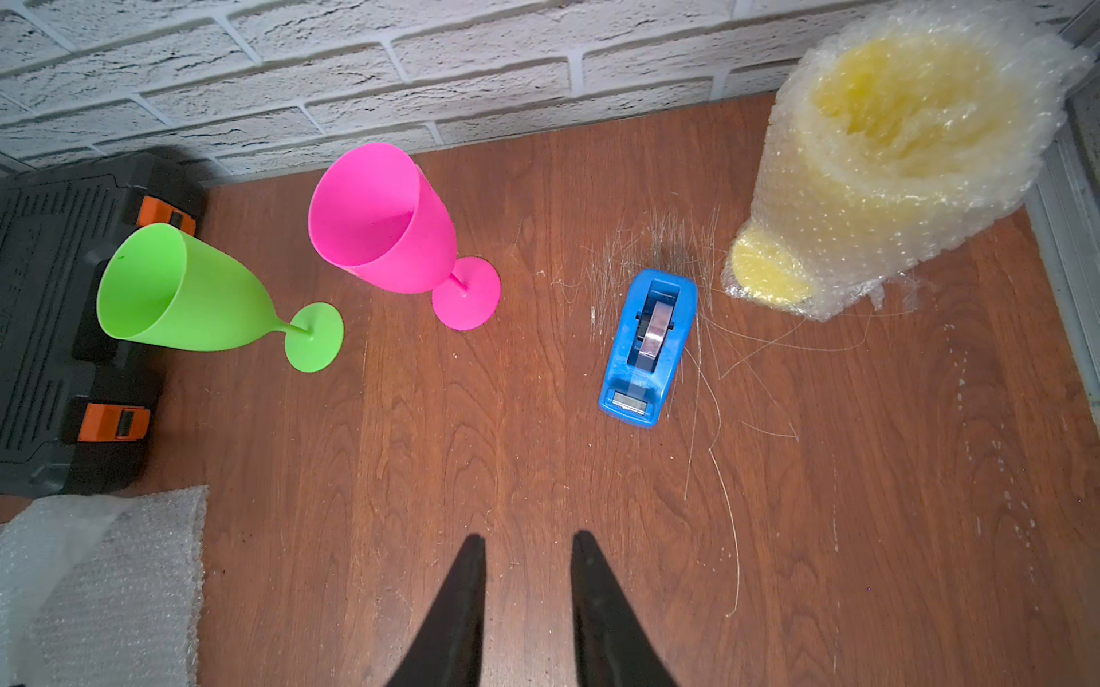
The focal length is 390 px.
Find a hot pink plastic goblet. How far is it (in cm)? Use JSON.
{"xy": [380, 220], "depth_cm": 29.9}
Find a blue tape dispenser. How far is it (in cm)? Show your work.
Pixel: (662, 299)
Opposite edges: (615, 338), (680, 357)
Size in pixels = √((680 - 615)² + (357 - 338)²) = 68 px
Actual size ≈ 5.2 cm
Distance = focal length · actual size / size in pixels = 390 · 5.2 / 68 = 29.8 cm
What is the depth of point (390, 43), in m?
0.363
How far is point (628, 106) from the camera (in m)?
0.416
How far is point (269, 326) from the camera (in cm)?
35.6
